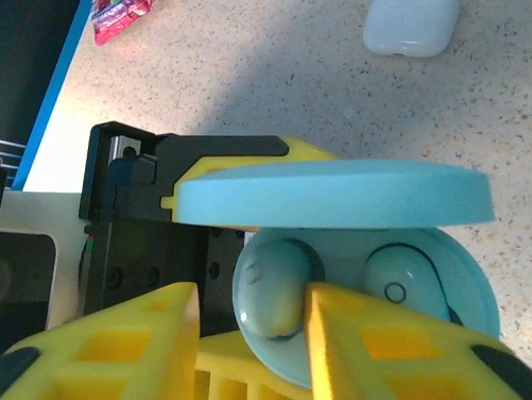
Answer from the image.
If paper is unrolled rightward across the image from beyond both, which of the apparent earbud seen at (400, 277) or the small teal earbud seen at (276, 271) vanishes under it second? the apparent earbud
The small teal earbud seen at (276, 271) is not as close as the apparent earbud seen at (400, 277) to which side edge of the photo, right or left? right
